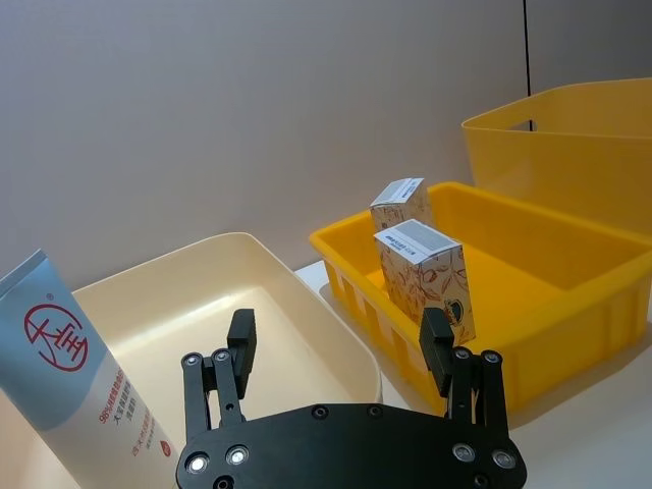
Question: how far away is point x=443, y=76 from the camera in this shot
[inches] No need to be exact.
Answer: 20 inches

Question: How much is the distance from point x=574, y=153 to point x=248, y=259 in inches? No need to be exact.
Answer: 14 inches

Question: Is a blue tube in the frame? Write 1 for yes and 0 for no.
Answer: 1

Question: camera to the cream bin at x=307, y=307 distance pls
[inches] No need to be exact.
Answer: 13 inches

